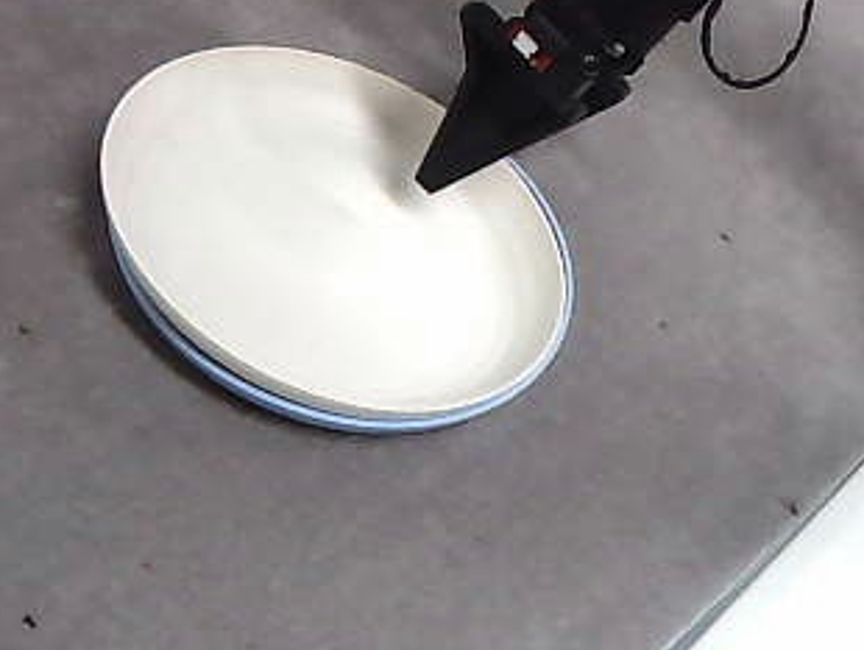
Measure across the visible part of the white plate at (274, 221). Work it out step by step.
Physical size ≈ 20.7 cm
Edge pixels: (110, 125), (557, 349)
Size in pixels = √((557 - 110)² + (349 - 125)²) = 500 px
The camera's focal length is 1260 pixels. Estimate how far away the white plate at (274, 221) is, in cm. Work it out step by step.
Distance = focal length × physical size / size in pixels = 1260 × 20.7 / 500 = 52.2 cm
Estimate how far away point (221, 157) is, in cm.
55.7
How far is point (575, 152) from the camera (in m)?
0.664
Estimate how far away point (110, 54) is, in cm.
59.5
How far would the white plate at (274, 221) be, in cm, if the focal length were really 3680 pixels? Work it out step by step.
Distance = focal length × physical size / size in pixels = 3680 × 20.7 / 500 = 152.4 cm
